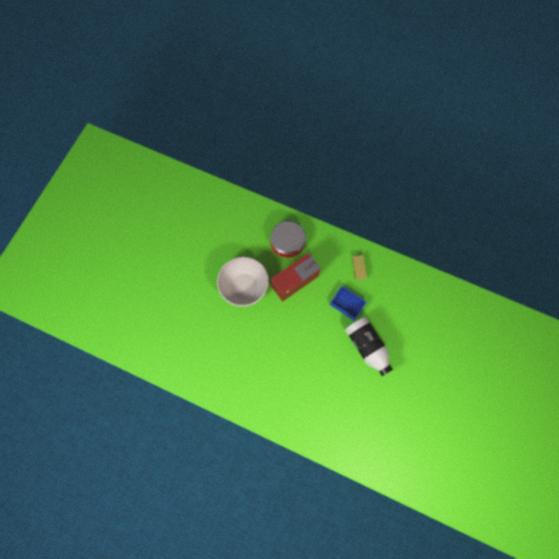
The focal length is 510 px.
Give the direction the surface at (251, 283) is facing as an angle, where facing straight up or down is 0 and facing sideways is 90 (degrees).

1

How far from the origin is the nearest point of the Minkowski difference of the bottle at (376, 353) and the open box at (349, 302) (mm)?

9

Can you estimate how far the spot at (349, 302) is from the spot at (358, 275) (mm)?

69

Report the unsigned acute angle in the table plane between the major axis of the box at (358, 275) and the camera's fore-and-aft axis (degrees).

6

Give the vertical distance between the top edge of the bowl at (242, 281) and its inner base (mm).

41

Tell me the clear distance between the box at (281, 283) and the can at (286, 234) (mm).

27

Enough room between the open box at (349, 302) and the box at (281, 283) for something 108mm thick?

nope

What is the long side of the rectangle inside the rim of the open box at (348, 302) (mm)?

64

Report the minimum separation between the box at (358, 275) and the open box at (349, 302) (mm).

36

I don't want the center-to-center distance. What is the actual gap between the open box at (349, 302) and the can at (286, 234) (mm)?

127

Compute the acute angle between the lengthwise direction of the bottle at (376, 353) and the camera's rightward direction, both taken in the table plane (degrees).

59

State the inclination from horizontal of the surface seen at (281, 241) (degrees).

0

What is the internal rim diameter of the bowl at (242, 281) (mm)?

112

